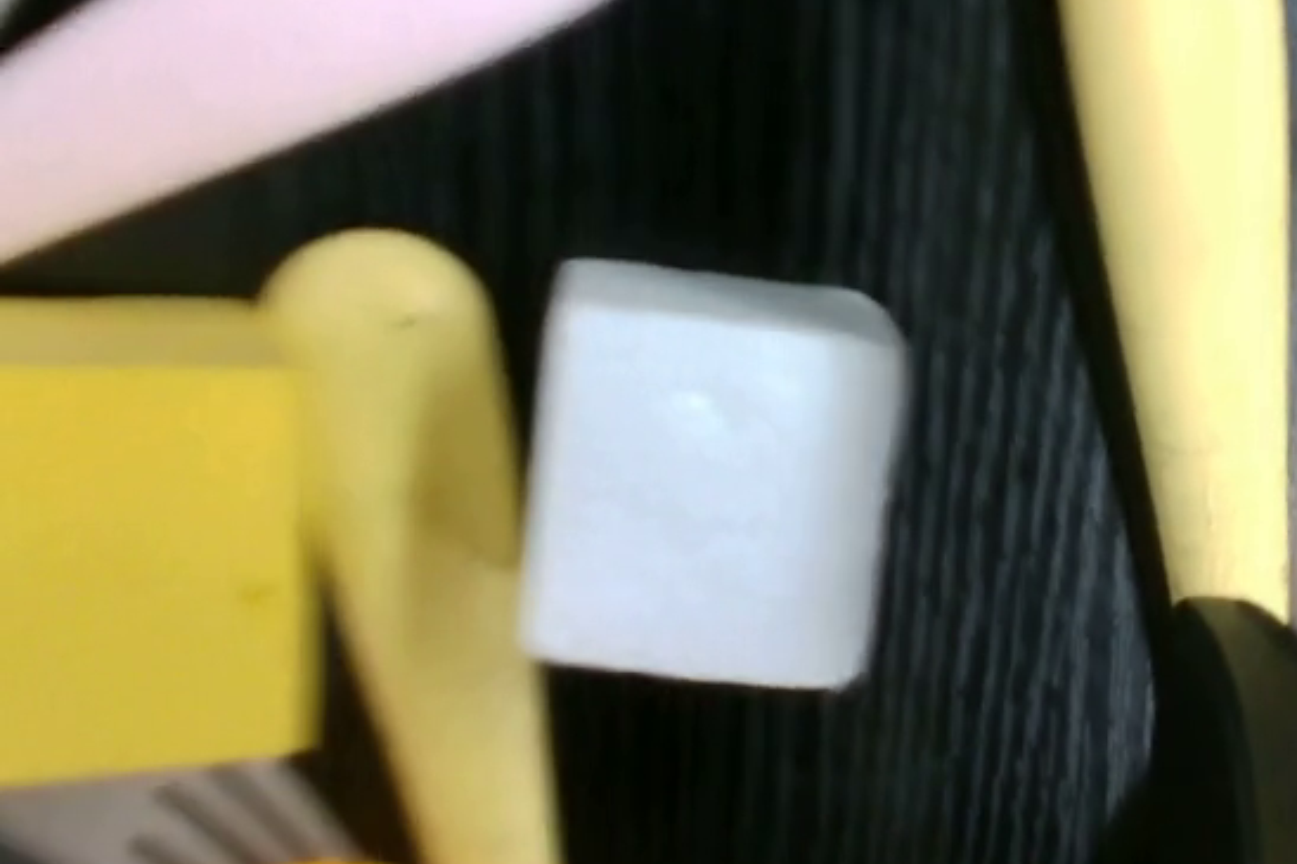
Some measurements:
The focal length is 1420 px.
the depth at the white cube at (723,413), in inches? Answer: 5.4 in
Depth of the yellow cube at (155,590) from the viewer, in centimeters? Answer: 12.0 cm
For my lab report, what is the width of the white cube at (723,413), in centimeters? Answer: 3.5 cm
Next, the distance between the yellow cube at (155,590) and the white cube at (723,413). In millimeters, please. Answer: 52 mm
